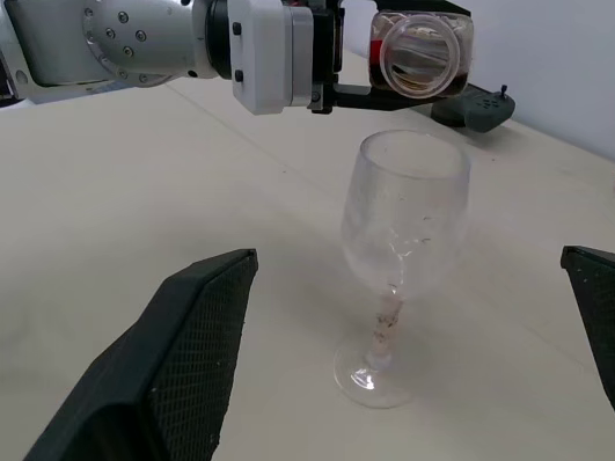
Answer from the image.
Query: Width of the bottle please.
Result: 2.2 inches.
Query: What is the distance between the camera and the bottle?
Result: 9.7 inches.
